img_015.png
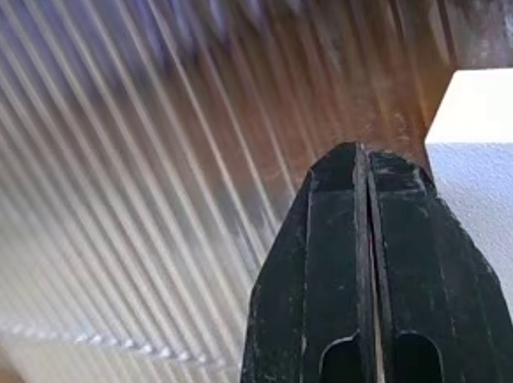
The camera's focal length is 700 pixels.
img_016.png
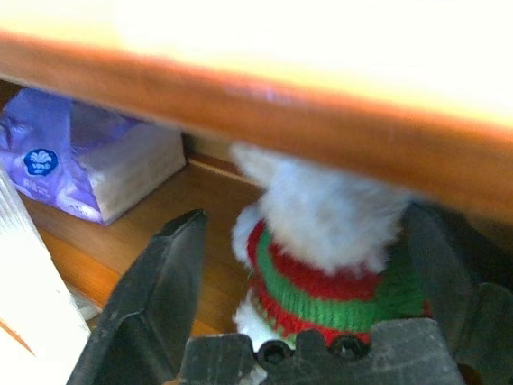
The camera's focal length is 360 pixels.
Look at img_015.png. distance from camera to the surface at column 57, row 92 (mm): 192
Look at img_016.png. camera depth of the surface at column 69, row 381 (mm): 61
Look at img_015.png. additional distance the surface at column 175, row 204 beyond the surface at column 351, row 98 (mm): 60
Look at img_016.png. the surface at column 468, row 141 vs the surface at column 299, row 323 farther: surface at column 299, row 323
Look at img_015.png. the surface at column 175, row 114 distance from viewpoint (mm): 174
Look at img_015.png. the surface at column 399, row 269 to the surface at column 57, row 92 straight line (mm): 138
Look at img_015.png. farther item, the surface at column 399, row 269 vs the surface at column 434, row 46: surface at column 434, row 46
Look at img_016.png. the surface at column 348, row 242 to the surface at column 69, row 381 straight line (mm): 80
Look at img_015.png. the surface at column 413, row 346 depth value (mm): 72
